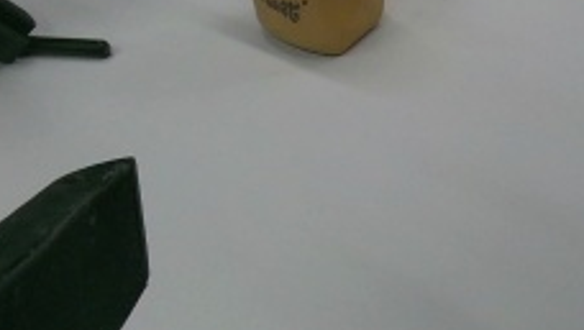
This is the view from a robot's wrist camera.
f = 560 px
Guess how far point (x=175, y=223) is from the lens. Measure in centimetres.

27.3 cm.

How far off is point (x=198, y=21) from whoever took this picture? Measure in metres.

0.399 m.

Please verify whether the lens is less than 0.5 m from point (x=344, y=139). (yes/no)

Yes.

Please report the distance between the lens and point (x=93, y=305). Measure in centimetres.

7.8 cm.

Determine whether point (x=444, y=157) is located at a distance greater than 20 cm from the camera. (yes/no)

Yes.

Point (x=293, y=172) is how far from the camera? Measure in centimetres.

28.4 cm.

